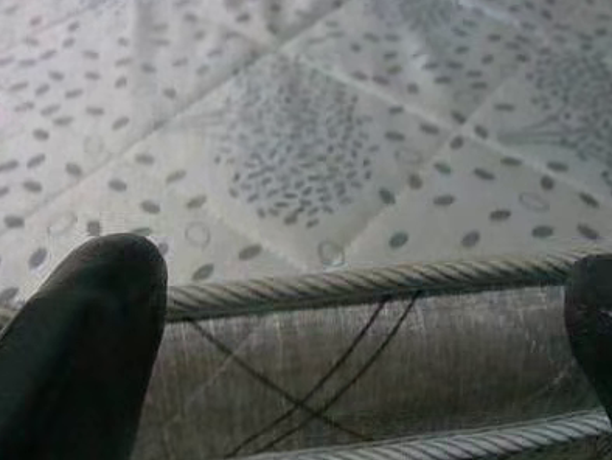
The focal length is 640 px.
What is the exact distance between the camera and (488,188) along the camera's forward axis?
241mm

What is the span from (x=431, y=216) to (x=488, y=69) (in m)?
0.10

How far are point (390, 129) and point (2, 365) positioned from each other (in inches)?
8.44

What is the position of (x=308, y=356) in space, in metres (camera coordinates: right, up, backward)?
(0.001, -0.041, -0.206)

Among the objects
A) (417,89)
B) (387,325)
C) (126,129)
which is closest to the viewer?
(387,325)

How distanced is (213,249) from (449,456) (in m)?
0.11

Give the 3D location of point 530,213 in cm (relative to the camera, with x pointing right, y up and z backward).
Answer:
(8.4, 0.6, -23.2)

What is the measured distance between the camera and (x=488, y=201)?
0.775 ft

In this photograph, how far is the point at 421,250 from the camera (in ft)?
0.72

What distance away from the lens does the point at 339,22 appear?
315mm

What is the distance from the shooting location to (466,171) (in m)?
0.25

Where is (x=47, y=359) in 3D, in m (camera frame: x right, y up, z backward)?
(-0.027, -0.014, -0.067)

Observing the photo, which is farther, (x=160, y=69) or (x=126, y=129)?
(x=160, y=69)

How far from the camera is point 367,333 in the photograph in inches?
8.17

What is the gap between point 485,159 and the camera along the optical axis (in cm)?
25.1

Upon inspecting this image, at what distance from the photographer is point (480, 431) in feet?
0.75

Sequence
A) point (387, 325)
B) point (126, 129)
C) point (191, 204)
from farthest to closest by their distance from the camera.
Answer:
point (126, 129) > point (191, 204) > point (387, 325)

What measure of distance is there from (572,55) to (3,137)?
258mm

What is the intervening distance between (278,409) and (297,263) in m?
0.05

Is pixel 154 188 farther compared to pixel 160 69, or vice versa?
pixel 160 69

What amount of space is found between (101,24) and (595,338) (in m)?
0.28

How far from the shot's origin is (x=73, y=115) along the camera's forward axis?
263 mm
